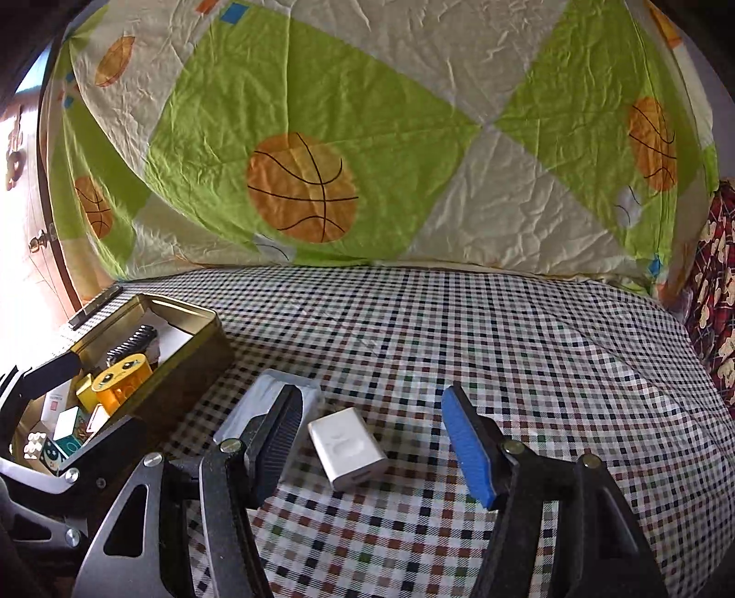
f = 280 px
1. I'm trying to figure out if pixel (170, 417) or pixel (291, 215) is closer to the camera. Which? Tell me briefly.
Measured from the camera, the closer of pixel (170, 417) and pixel (291, 215) is pixel (170, 417).
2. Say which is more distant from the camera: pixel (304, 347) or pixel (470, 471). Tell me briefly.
Depth comparison of pixel (304, 347) and pixel (470, 471): the farther is pixel (304, 347).
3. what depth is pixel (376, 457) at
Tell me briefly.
In camera coordinates, pixel (376, 457) has a depth of 152 mm.
